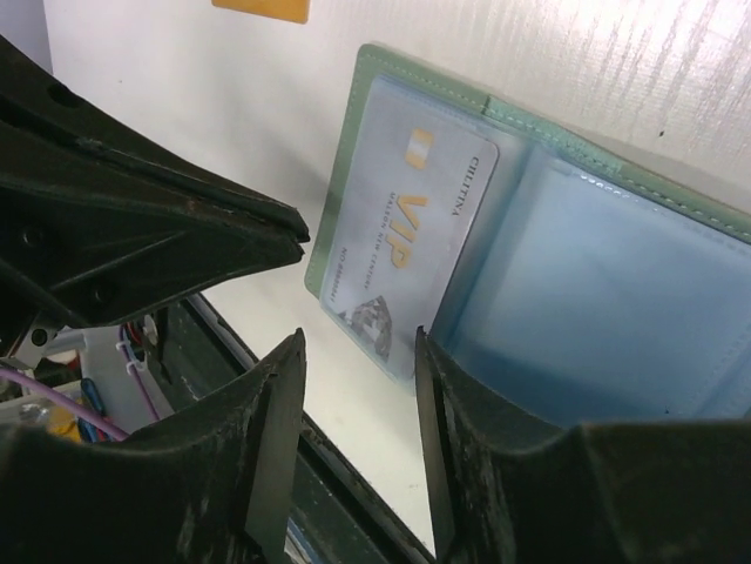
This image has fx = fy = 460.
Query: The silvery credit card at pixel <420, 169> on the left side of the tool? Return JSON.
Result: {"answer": false}
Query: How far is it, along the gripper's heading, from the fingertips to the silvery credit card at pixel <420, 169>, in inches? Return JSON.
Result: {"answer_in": 1.5}
